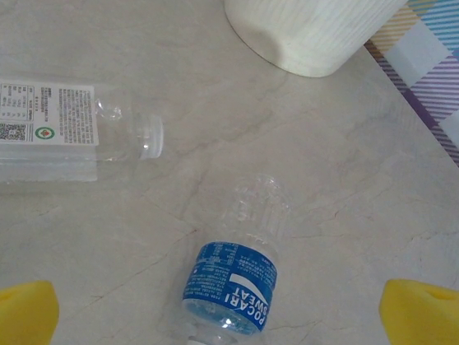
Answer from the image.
Q1. In a left-right flipped copy of this image, is the white label located at (9, 112) to the right or left of the gripper?
A1. right

Q2. Pushed sideways the long way to the frame's border, which border does the white label located at (9, 112) hit, left or right?
A2. right

